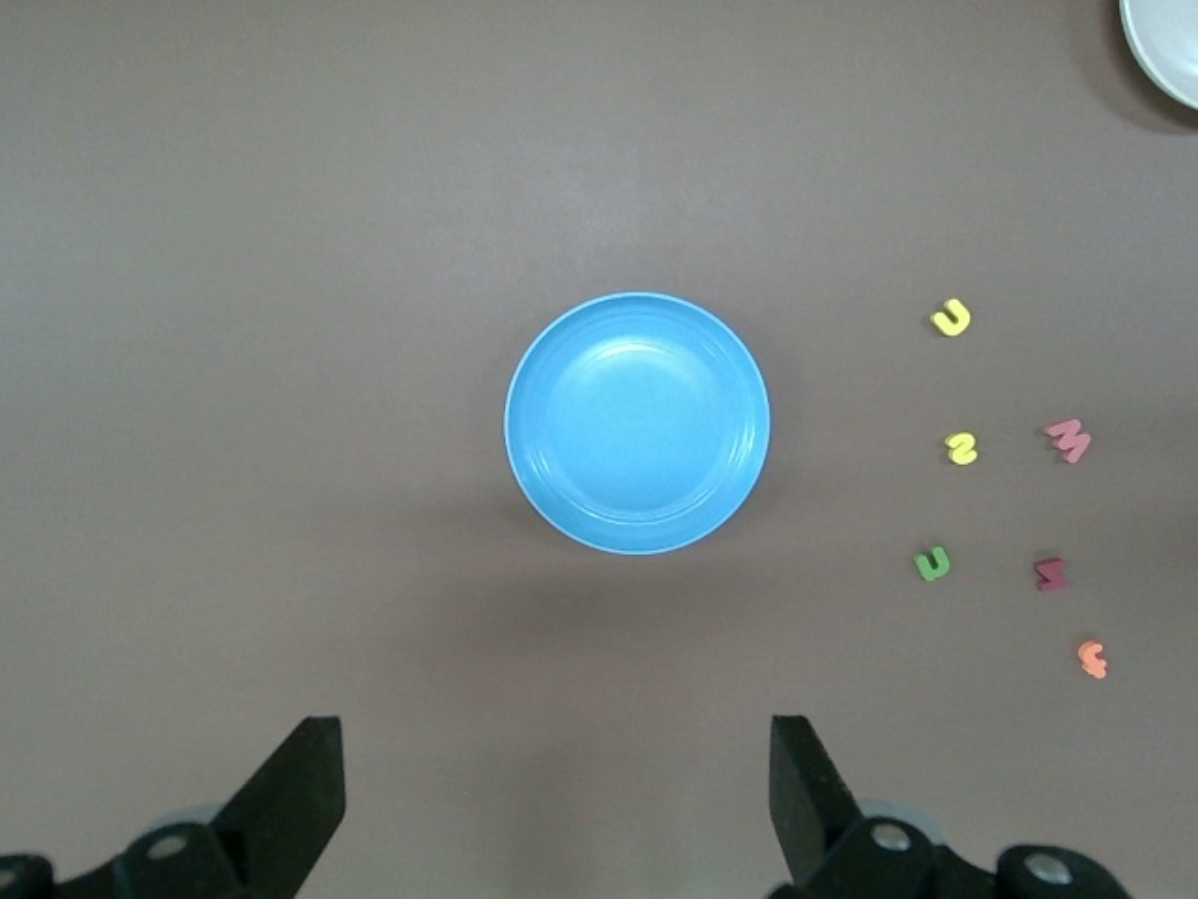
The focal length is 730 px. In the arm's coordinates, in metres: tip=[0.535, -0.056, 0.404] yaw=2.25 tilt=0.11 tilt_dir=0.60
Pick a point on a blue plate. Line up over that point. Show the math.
Blue plate: pixel (637, 426)
Where the gripper would land: (596, 433)
Gap right in the picture ~ 0.032 m
Gap up in the picture ~ 0.005 m
Picture right, in the arm's axes = (cos(yaw), sin(yaw)) = (cos(2.25), sin(2.25)) = (-0.628, 0.778)
Picture up, in the arm's axes = (-sin(yaw), cos(yaw)) = (-0.778, -0.628)
Move = gap right * picture right + gap up * picture up = 0.032 * (-0.628, 0.778) + 0.005 * (-0.778, -0.628) = (-0.024, 0.022) m
Target = tip + move = (0.535, -0.056) + (-0.024, 0.022) = (0.511, -0.034) m
Distance to move = sqrt((-0.024)**2 + 0.022**2) = 0.033 m
Already lined up (within 0.02 m)? 0.033 >= 0.02, so no
